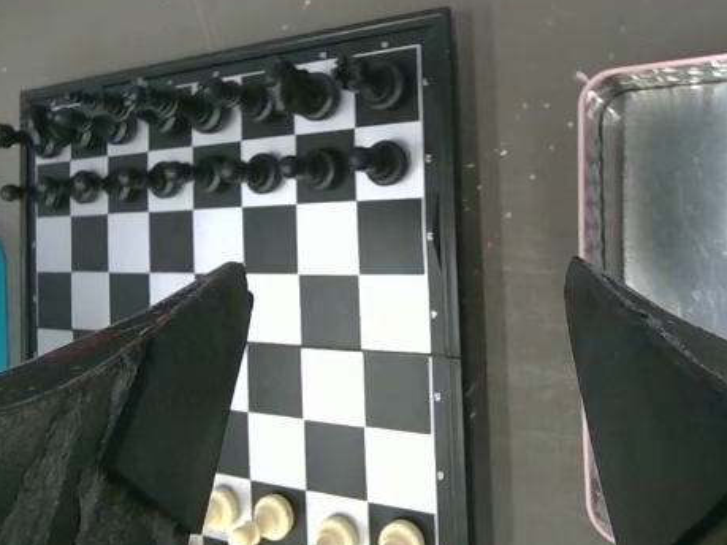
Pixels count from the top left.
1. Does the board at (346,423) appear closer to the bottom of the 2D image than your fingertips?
Yes
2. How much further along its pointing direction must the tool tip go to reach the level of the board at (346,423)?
2.6 centimeters
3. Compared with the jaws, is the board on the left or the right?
Left
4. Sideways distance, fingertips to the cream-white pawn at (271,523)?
Left by 7.2 centimeters
